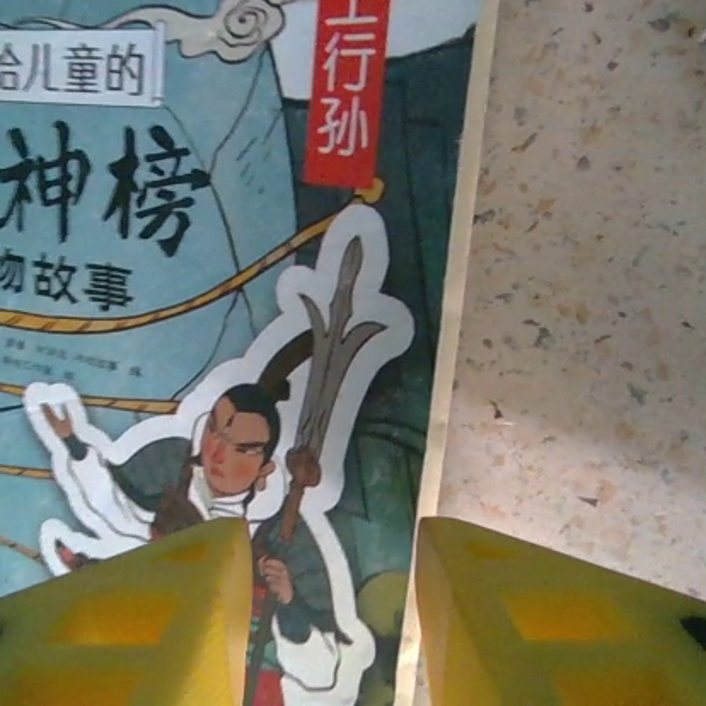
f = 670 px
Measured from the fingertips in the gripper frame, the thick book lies 3.7 centimetres left, 4.3 centimetres up and 5.4 centimetres forward.
